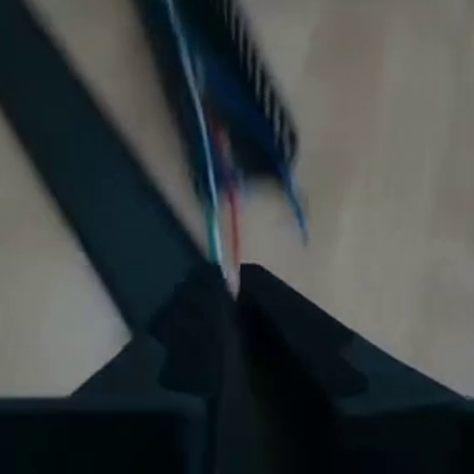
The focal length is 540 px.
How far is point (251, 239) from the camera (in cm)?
27.9
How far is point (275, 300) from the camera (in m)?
0.09
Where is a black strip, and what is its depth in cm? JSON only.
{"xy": [138, 244], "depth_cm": 27.8}
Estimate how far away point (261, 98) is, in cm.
30.9
